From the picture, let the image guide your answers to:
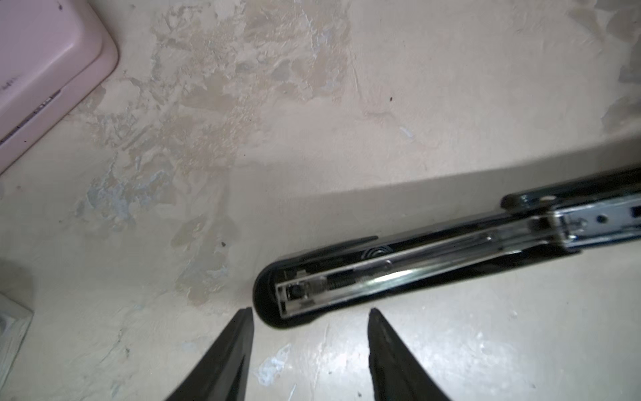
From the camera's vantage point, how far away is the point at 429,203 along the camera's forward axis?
0.13 meters

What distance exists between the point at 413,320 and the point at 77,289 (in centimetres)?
22.6

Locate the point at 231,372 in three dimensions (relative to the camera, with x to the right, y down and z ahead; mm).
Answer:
(-25, 55, 73)

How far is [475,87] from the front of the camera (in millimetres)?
135

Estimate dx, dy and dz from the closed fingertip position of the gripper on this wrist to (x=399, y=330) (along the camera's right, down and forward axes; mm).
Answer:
(55, 24, 37)

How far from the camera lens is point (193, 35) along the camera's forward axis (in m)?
0.16

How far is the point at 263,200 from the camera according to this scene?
0.15m

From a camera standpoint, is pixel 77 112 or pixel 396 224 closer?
pixel 396 224

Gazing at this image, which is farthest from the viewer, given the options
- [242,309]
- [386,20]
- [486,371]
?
[386,20]

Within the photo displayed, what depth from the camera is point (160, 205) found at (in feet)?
0.51

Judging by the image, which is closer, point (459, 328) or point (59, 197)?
point (459, 328)

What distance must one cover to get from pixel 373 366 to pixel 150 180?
169 millimetres

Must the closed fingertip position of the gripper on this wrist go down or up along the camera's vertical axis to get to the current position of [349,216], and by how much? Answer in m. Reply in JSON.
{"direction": "up", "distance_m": 0.038}

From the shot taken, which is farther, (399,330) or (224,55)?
(224,55)

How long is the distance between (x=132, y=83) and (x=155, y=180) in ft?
0.23

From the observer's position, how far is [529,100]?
130 mm

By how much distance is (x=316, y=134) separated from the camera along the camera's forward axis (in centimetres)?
14.5

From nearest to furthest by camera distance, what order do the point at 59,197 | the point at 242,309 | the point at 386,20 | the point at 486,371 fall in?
the point at 242,309
the point at 486,371
the point at 386,20
the point at 59,197

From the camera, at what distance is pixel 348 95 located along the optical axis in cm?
14.5

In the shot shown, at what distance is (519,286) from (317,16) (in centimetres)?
19.7

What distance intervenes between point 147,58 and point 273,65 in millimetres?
96

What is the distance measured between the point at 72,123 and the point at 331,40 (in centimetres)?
19.9

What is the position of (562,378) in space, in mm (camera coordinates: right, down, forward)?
(137, 92, 120)

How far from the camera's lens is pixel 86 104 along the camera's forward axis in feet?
0.55

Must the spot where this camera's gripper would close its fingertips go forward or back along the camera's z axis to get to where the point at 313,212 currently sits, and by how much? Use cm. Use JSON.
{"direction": "forward", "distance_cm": 4.8}

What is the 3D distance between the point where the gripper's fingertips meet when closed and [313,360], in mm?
61

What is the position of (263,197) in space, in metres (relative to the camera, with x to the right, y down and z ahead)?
(-0.029, 0.002, 0.147)
